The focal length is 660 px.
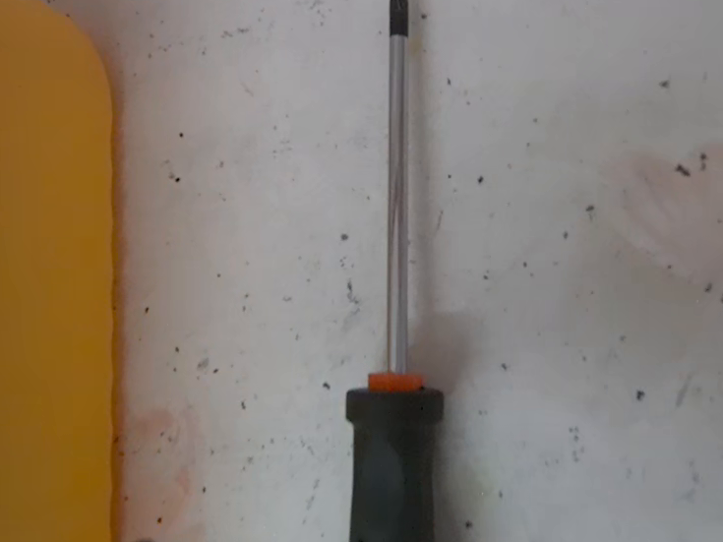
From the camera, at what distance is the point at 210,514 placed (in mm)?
214

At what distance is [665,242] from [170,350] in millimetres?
151

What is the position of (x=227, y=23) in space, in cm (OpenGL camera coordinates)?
(-4.2, 7.7, -21.9)

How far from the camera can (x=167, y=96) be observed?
22.8 cm

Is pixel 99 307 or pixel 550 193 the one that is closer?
pixel 550 193

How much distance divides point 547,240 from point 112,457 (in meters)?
0.149

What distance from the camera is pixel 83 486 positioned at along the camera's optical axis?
0.205 m

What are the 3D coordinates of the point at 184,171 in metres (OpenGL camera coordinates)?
(-0.055, 0.031, -0.223)

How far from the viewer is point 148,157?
0.754ft

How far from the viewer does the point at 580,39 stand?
0.542 ft

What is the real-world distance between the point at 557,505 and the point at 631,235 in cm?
6.5

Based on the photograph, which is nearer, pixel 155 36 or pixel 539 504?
pixel 539 504

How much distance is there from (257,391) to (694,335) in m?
0.124

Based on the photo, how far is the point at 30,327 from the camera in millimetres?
192

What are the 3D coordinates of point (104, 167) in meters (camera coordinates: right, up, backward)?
(-0.078, 0.032, -0.222)

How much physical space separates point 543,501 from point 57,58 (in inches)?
7.07

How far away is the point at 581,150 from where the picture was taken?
165 mm

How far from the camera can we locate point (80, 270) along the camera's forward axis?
210 mm

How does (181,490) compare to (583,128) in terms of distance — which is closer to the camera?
(583,128)

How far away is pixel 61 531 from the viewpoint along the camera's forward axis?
197mm

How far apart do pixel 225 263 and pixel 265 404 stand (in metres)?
0.042
